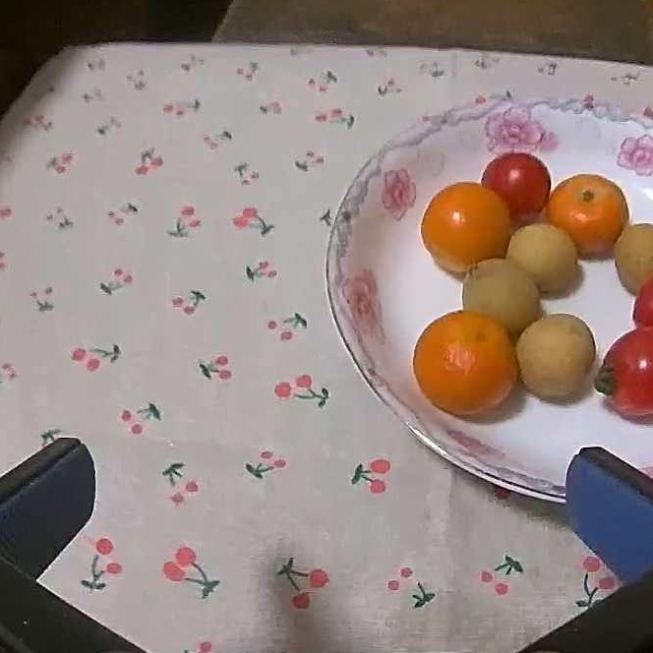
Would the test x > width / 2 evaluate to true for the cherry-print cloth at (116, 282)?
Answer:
no
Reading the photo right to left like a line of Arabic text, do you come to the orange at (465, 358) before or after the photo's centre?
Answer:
before
